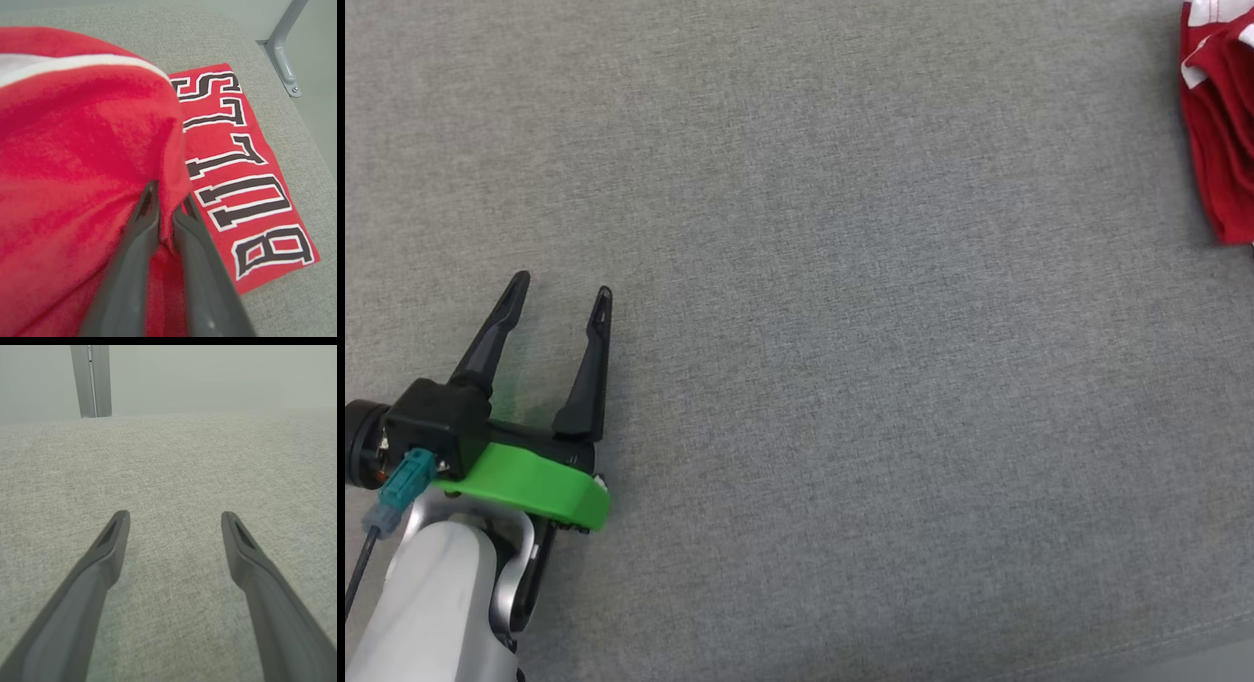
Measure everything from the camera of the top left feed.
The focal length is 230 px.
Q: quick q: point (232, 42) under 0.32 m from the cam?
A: Yep.
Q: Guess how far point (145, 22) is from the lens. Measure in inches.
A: 9 in.
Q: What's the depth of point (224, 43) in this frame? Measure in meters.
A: 0.24 m.
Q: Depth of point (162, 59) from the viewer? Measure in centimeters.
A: 21 cm.
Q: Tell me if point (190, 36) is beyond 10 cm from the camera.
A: Yep.
